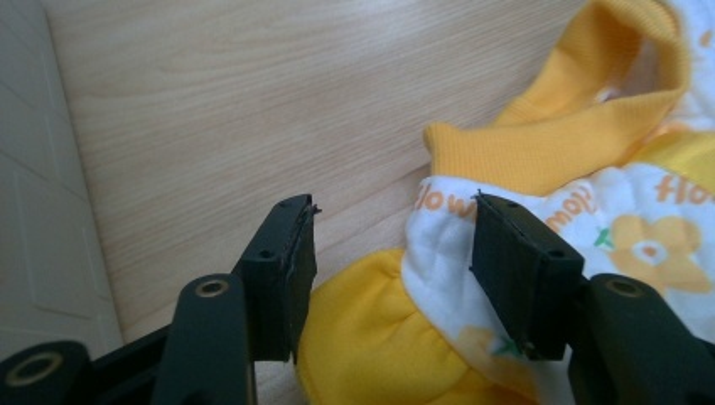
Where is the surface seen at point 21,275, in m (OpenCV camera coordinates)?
(-0.076, 0.016, 0.082)

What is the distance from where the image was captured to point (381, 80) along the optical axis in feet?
0.532

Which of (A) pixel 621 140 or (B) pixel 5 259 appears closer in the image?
(B) pixel 5 259

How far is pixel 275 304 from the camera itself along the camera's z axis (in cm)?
7.1

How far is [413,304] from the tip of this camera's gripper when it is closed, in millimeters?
28

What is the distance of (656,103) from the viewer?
10.6 cm

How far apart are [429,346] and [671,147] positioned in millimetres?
91

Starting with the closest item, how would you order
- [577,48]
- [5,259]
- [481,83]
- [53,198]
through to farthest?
1. [5,259]
2. [53,198]
3. [577,48]
4. [481,83]

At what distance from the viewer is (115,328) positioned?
0.113 m

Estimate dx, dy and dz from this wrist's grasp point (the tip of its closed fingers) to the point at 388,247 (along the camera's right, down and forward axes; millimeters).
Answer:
(1, 8, 18)

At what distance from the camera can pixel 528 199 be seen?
101 mm

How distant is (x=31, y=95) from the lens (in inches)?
4.89

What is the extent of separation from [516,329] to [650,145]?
7.7 cm

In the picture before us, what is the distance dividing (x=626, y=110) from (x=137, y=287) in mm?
168

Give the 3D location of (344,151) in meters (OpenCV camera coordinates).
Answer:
(-0.005, -0.021, 0.148)

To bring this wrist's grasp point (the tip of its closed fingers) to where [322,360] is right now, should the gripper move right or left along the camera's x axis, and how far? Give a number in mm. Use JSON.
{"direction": "left", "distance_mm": 18}

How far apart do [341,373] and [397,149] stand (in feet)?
0.297

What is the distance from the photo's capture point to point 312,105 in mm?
157

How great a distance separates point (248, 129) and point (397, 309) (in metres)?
0.100

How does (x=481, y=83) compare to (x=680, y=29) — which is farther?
(x=481, y=83)

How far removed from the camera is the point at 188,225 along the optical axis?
0.443ft

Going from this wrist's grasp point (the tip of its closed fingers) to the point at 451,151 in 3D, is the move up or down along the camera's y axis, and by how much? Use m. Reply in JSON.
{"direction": "up", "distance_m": 0.022}

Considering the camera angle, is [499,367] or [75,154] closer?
[499,367]

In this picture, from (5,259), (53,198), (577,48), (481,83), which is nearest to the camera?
(5,259)

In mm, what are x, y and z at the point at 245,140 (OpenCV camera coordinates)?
(-46, -25, 150)

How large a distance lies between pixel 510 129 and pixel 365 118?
6.3 centimetres

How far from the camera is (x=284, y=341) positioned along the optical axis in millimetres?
73
